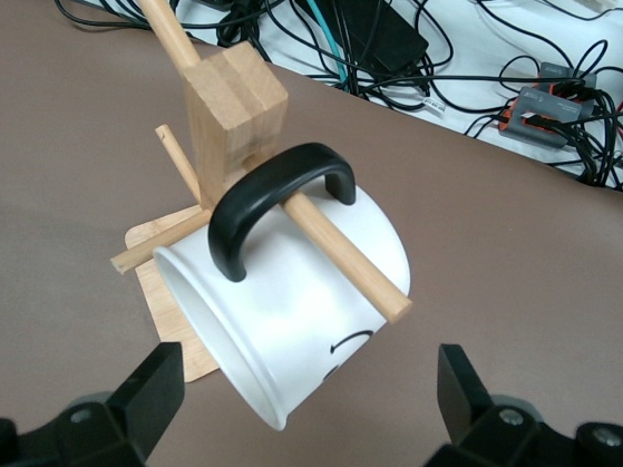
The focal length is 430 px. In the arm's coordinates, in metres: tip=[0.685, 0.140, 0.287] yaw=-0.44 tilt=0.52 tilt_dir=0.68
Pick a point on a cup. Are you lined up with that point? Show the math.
Cup: at (300, 317)
Where the gripper would land: (310, 367)
Offset right in the image ≈ -0.005 m
Offset up in the image ≈ 0.018 m
Image right, in the arm's axes = (cos(yaw), sin(yaw)) = (cos(-0.44), sin(-0.44)) = (0.905, -0.426)
Image up, in the arm's axes = (-sin(yaw), cos(yaw)) = (0.426, 0.905)
Move = offset right * image right + offset up * image up = -0.005 * (0.905, -0.426) + 0.018 * (0.426, 0.905) = (0.003, 0.018) m
Goal = tip + move = (0.685, 0.140) + (0.003, 0.018) = (0.688, 0.158) m
Length of the move = sqrt(0.003^2 + 0.018^2) = 0.018 m
Lined up (within 0.02 m)? 0.018 < 0.02, so yes
